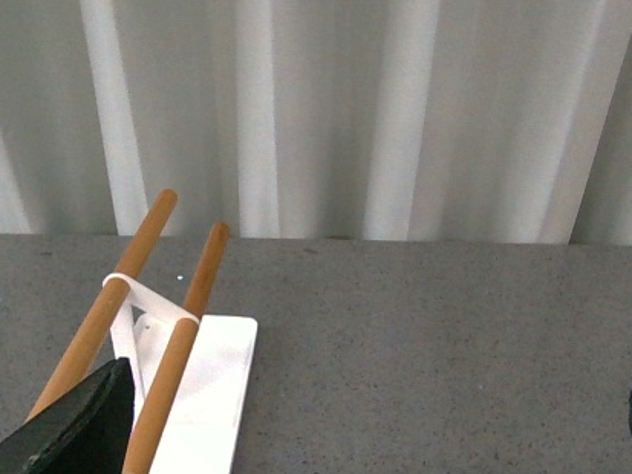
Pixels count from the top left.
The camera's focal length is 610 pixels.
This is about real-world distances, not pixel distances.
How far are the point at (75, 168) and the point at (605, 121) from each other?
about 578mm

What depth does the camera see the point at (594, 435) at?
about 453mm

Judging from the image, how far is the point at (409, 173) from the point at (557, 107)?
about 163mm

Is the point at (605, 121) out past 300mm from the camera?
yes

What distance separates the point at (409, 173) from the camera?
about 648mm

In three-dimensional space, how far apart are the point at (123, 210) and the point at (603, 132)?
about 537mm

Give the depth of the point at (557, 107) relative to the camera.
about 623mm

